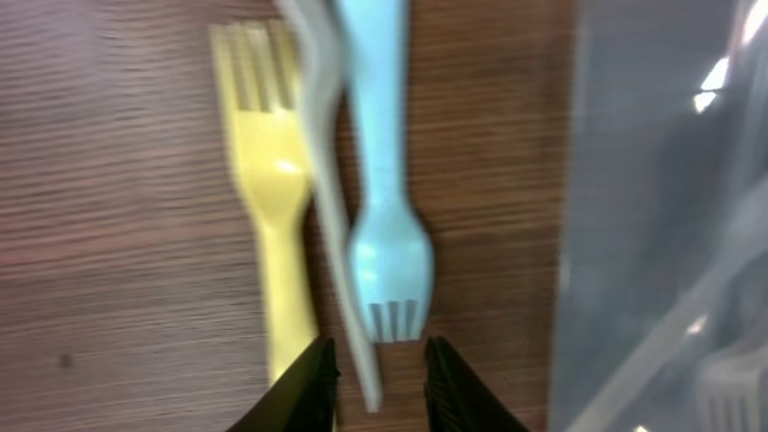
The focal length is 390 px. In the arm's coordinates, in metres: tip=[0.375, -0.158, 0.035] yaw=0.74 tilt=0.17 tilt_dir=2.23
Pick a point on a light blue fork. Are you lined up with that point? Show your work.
Light blue fork: pixel (390, 246)
Spot straight below the gripper: (380, 285)
Gap right in the picture ~ 0.004 m
Gap up in the picture ~ 0.014 m
Picture right, in the arm's axes = (cos(yaw), sin(yaw)) = (cos(0.74), sin(0.74)) = (0.738, 0.674)
Picture up, in the arm's axes = (-sin(yaw), cos(yaw)) = (-0.674, 0.738)
Move = gap right * picture right + gap up * picture up = 0.004 * (0.738, 0.674) + 0.014 * (-0.674, 0.738) = (-0.006, 0.013) m
New position = tip + move = (0.375, -0.158) + (-0.006, 0.013) = (0.369, -0.145) m
Distance to move = sqrt((-0.006)**2 + 0.013**2) = 0.014 m
Lined up (within 0.02 m)? 0.014 < 0.02, so yes
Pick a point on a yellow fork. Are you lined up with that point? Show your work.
Yellow fork: pixel (255, 53)
Spot straight below the gripper: (380, 285)
Gap right in the picture ~ -0.037 m
Gap up in the picture ~ 0.073 m
Picture right, in the arm's axes = (cos(yaw), sin(yaw)) = (cos(0.74), sin(0.74)) = (0.738, 0.674)
Picture up, in the arm's axes = (-sin(yaw), cos(yaw)) = (-0.674, 0.738)
Move = gap right * picture right + gap up * picture up = -0.037 * (0.738, 0.674) + 0.073 * (-0.674, 0.738) = (-0.077, 0.029) m
New position = tip + move = (0.375, -0.158) + (-0.077, 0.029) = (0.298, -0.129) m
Distance to move = sqrt((-0.077)**2 + 0.029**2) = 0.082 m
Lined up (within 0.02 m)? 0.082 >= 0.02, so no
